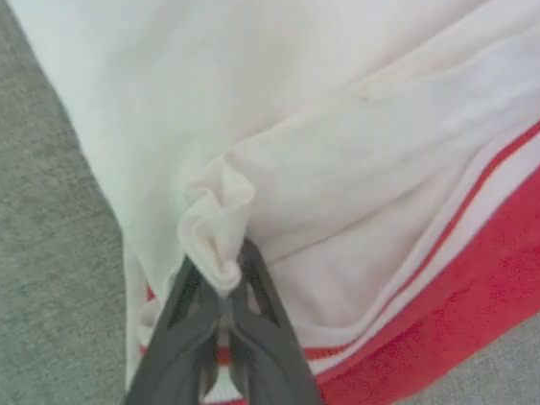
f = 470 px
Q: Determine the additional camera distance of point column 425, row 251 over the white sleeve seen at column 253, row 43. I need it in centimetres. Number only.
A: 2.1
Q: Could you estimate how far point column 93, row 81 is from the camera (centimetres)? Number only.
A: 9.3
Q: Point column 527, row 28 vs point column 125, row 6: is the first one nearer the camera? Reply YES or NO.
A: NO
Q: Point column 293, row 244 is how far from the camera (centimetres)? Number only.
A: 11.3
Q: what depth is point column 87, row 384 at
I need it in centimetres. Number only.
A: 10.0
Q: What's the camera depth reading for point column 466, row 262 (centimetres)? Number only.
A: 13.3
